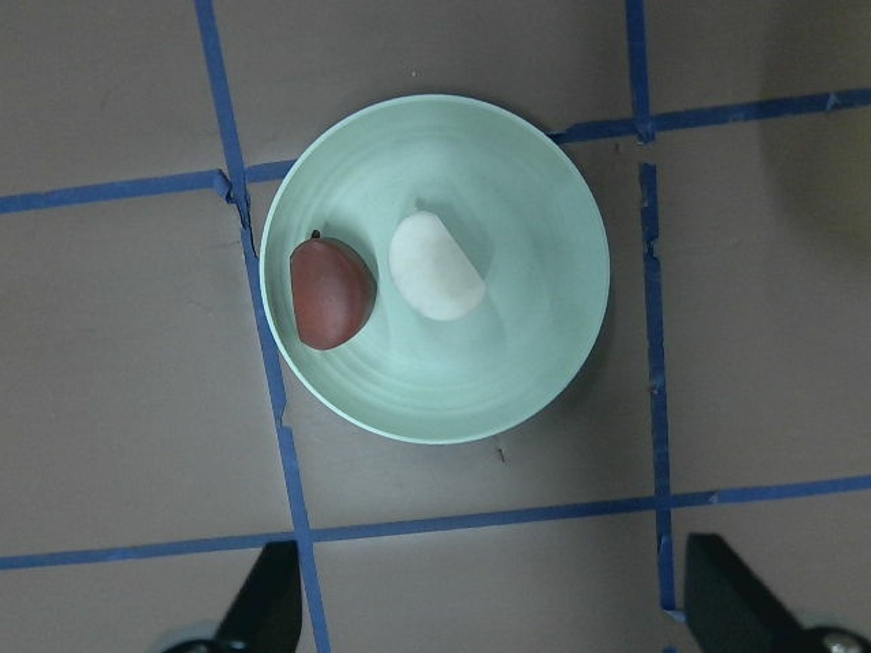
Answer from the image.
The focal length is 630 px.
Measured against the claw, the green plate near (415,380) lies left.
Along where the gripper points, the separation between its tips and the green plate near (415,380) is 23.7 cm.
